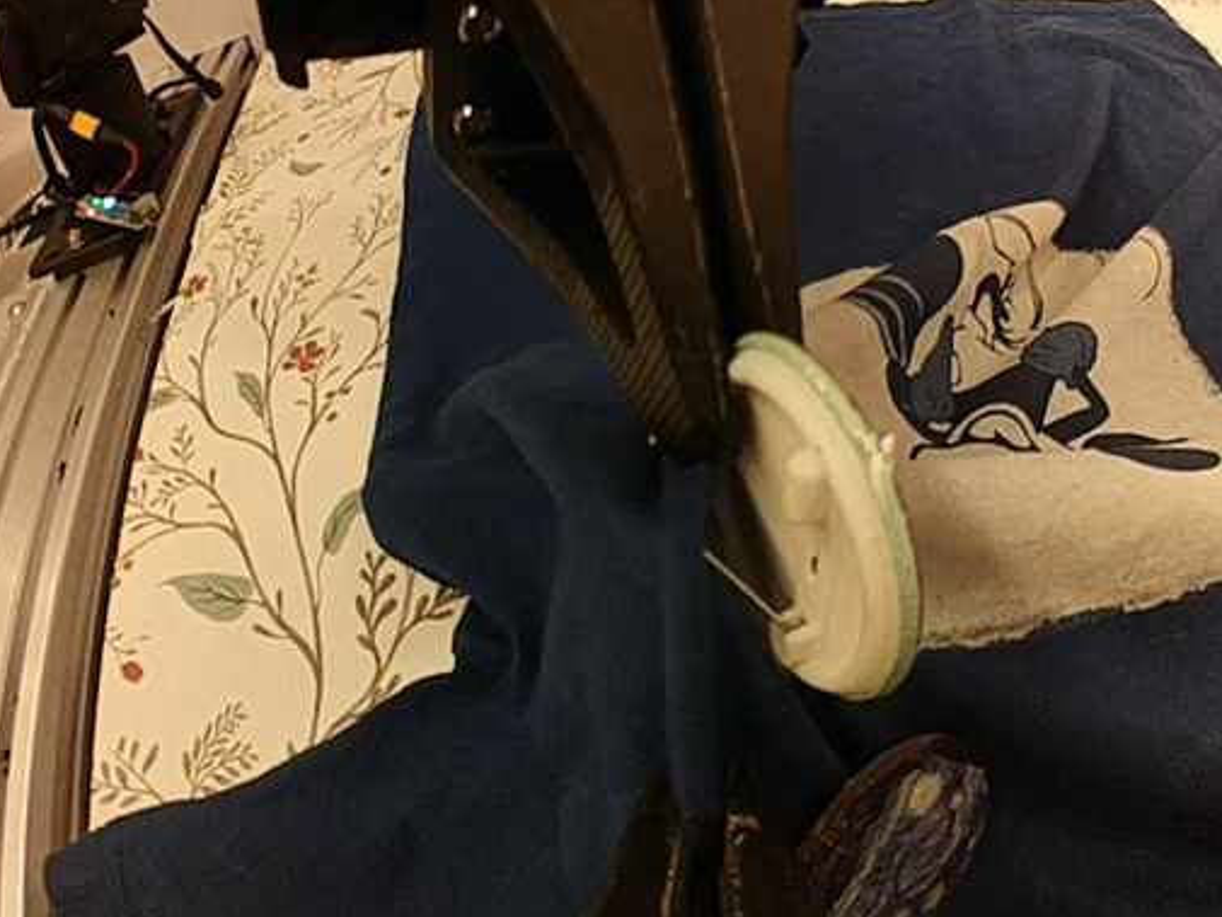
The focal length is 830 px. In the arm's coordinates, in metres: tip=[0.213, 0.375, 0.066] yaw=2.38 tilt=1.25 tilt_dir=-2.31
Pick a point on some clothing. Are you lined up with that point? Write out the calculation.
Clothing: at (1220, 763)
Going straight down, the gripper lands at: (700, 799)
Offset right in the picture ≈ 0.096 m
Offset up in the picture ≈ 0.006 m
Picture right, in the arm's axes = (cos(yaw), sin(yaw)) = (cos(2.38), sin(2.38)) = (-0.724, 0.690)
Picture up, in the arm's axes = (-sin(yaw), cos(yaw)) = (-0.690, -0.724)
Move = offset right × picture right + offset up × picture up = 0.096 × (-0.724, 0.690) + 0.006 × (-0.690, -0.724) = (-0.074, 0.062) m
New position = tip + move = (0.213, 0.375) + (-0.074, 0.062) = (0.139, 0.437) m
Distance to move = √((-0.074)² + 0.062²) = 0.097 m
Lined up (within 0.02 m)? 0.097 ≥ 0.02, so no
